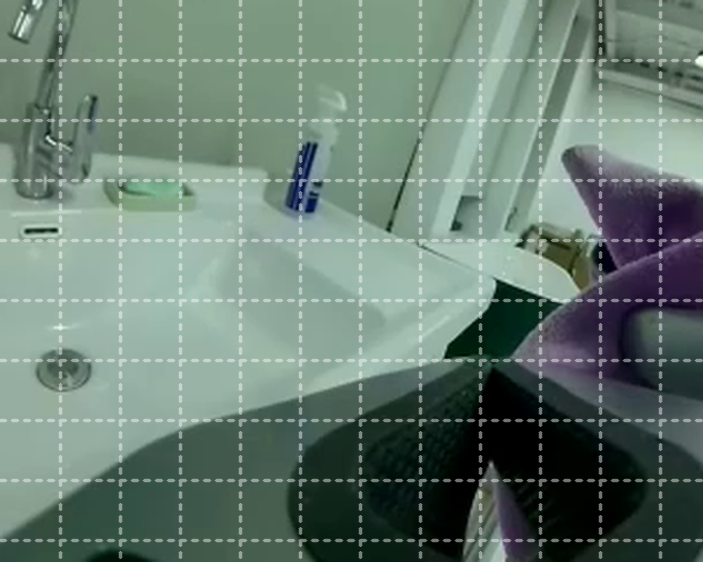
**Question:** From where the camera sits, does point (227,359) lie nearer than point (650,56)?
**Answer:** yes

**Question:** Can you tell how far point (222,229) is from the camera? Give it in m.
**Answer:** 0.572 m

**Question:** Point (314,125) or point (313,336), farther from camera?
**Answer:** point (314,125)

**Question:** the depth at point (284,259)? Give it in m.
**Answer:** 0.537 m

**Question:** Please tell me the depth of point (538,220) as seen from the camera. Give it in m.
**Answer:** 3.229 m

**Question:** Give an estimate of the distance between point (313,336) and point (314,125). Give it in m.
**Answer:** 0.360 m

